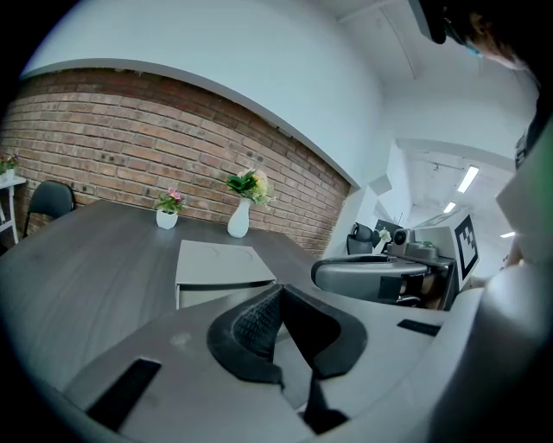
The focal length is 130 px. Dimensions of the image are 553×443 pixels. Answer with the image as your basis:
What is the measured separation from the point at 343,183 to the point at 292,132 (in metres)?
0.814

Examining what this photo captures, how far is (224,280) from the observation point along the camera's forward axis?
261 mm

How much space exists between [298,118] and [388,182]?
46.00 inches

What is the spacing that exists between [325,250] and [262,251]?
42.32 inches

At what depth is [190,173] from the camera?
573 millimetres

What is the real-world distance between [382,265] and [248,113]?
2.857 ft

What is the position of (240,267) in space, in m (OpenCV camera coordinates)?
(-0.099, 0.124, 0.327)

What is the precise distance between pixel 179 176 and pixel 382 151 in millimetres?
1761

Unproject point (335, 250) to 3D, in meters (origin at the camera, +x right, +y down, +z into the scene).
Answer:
(0.616, 0.315, 1.309)

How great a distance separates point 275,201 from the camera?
0.898 m

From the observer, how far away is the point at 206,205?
2.186 ft

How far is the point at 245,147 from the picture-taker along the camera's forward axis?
0.677m

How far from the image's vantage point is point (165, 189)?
525 mm

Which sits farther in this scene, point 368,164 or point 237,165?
point 368,164

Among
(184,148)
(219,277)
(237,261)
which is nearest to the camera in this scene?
(219,277)

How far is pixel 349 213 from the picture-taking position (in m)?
1.280

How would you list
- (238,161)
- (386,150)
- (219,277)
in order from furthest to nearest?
(386,150) → (238,161) → (219,277)

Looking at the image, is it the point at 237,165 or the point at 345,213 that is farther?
the point at 345,213

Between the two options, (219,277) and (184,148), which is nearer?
(219,277)

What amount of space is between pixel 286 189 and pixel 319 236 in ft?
2.180

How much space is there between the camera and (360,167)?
1.129 meters

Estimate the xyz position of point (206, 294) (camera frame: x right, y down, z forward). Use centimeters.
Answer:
(-16.0, 16.6, 24.9)

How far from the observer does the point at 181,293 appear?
8.54 inches
